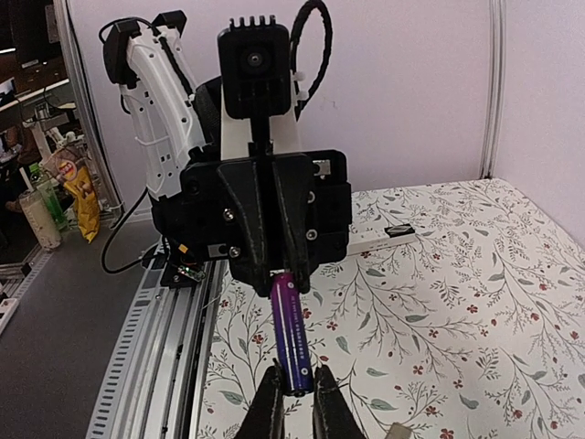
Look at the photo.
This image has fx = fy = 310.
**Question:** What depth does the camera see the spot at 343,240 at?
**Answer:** around 0.189 m

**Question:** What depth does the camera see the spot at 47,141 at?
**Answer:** around 0.961 m

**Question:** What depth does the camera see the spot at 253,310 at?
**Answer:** around 0.450 m

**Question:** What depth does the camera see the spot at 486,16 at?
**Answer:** around 0.563 m

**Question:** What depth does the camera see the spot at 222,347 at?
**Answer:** around 0.394 m

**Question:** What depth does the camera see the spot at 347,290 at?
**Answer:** around 0.464 m

